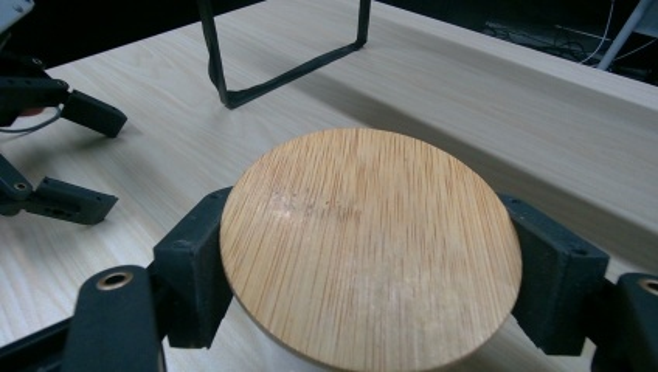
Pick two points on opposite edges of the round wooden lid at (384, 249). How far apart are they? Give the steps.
Actual size ≈ 6.5 cm
Opposite edges: (221, 249), (519, 249)
Size in the image = 519 - 221 = 298 px
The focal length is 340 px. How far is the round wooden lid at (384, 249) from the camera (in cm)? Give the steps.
Distance from the camera = focal length · actual size / size in the image = 340 · 6.5 / 298 = 7.4 cm
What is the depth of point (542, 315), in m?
0.070
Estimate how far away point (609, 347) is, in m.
0.062
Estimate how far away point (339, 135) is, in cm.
9.9
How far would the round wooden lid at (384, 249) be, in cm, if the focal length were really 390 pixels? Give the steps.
Distance from the camera = focal length · actual size / size in the image = 390 · 6.5 / 298 = 8.5 cm
